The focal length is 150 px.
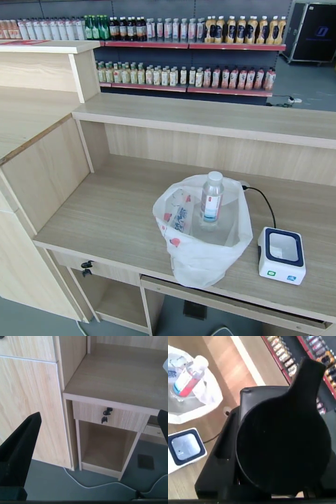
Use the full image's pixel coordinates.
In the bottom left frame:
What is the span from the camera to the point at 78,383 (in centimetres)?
55.1

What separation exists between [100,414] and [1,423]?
0.500 metres

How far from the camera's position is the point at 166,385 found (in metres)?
0.548

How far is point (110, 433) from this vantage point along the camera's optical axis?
3.368 feet

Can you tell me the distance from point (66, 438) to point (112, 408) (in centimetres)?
28.1

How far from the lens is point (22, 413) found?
0.643m

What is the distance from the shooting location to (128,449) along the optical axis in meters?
0.743

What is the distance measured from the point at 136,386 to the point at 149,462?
2.151 feet

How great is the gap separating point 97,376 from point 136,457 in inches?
26.85

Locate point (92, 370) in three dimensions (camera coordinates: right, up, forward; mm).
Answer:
(34, 194, 605)

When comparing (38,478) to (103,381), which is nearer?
(103,381)

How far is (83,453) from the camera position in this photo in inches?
34.57

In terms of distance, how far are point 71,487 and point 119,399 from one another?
66.4 centimetres

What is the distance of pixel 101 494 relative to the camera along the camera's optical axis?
0.891 meters

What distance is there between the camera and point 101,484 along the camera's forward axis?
92.7cm

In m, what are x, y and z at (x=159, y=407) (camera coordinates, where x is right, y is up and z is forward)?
(0.239, 0.040, 0.478)

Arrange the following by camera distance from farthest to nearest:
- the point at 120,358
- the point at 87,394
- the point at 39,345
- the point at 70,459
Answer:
1. the point at 70,459
2. the point at 120,358
3. the point at 87,394
4. the point at 39,345

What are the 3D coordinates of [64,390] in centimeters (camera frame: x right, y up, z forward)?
(-6.7, 10.3, 52.9)

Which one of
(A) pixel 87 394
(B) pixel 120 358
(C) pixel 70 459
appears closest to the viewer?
(A) pixel 87 394

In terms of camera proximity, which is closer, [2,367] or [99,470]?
[2,367]

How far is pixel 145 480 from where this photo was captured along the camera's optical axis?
3.065 feet

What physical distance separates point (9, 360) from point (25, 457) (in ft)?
1.546
